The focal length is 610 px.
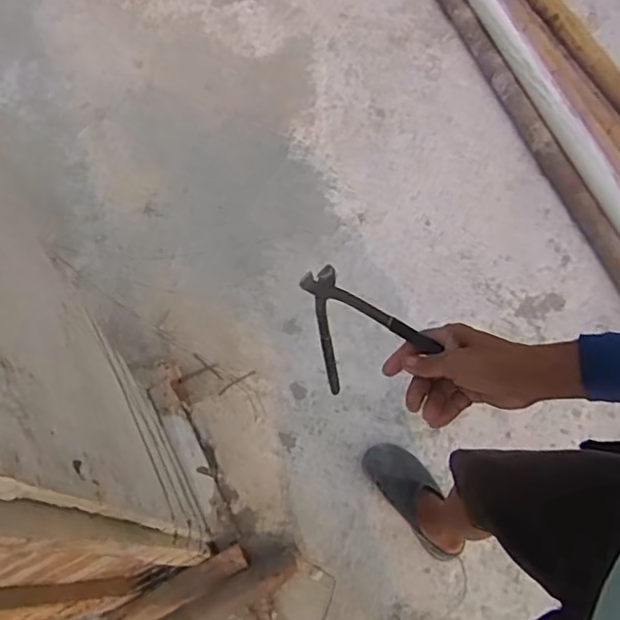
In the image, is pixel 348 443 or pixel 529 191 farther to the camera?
pixel 529 191

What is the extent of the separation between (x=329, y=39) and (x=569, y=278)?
37.77 inches

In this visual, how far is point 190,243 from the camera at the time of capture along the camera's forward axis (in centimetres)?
151.0

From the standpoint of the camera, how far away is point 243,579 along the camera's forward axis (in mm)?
1176

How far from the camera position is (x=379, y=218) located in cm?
158.0

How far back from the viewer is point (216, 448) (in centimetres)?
132.3

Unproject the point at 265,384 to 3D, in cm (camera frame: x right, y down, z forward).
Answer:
(-10.2, 17.1, 139.6)

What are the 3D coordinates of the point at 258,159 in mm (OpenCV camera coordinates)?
(-137, -397, 1613)

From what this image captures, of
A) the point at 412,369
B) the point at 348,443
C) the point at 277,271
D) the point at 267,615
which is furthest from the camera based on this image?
the point at 277,271

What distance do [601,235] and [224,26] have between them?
119.1 cm

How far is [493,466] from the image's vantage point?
799 millimetres

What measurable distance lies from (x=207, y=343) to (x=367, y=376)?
0.382 m

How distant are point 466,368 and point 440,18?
5.232ft

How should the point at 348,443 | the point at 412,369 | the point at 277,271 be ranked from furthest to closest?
the point at 277,271, the point at 348,443, the point at 412,369

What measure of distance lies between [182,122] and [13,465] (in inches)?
59.50

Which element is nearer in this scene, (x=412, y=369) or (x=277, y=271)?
(x=412, y=369)

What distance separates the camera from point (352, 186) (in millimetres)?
1611

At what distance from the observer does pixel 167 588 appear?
115.8 centimetres

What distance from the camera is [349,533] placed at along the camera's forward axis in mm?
1276

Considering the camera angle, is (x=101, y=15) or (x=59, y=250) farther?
(x=101, y=15)

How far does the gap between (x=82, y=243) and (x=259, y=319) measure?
46.4 cm

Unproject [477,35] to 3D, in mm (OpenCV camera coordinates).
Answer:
(480, -785, 1747)

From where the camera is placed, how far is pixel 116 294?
1.438 meters
